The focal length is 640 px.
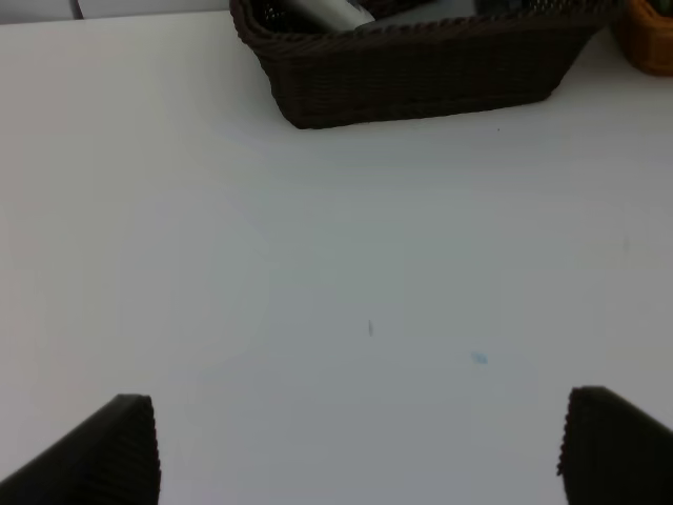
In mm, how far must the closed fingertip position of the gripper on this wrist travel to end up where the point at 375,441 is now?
275

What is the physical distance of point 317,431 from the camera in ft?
1.27

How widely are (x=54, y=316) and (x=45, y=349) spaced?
25mm

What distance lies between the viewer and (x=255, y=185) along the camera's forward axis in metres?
0.50

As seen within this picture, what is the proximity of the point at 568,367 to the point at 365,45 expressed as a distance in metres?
0.26

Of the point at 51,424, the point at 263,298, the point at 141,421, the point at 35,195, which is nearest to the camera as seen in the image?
the point at 141,421

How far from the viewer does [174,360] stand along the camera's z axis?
414 millimetres

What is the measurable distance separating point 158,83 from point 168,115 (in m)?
0.04

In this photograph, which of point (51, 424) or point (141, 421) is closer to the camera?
point (141, 421)

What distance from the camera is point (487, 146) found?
53.6 centimetres

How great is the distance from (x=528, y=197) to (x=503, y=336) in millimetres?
131

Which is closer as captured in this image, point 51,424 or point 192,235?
point 51,424

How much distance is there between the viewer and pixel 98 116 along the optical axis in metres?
0.55

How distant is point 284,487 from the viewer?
1.209ft

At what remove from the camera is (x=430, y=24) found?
0.47 meters

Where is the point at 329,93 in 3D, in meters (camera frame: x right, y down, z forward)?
(-0.010, -0.130, 0.505)

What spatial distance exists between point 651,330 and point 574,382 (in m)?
0.07

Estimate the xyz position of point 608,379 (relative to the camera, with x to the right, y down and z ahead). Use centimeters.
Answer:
(17.1, 7.9, 41.4)

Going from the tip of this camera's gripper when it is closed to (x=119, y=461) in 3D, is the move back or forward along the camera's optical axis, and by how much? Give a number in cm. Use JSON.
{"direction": "back", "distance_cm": 2.0}

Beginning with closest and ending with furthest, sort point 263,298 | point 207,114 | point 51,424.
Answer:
point 51,424
point 263,298
point 207,114

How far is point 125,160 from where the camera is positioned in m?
0.52

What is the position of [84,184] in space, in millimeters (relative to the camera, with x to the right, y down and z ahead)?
(-200, -56, 500)

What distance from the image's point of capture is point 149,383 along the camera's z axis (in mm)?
404

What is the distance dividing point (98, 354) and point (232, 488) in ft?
0.42

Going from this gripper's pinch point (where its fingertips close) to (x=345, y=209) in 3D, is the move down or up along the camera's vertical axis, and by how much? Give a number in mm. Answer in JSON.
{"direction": "up", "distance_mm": 67}

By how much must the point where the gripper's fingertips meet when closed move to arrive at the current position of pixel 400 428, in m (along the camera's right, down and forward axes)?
(0.032, 0.075, 0.267)
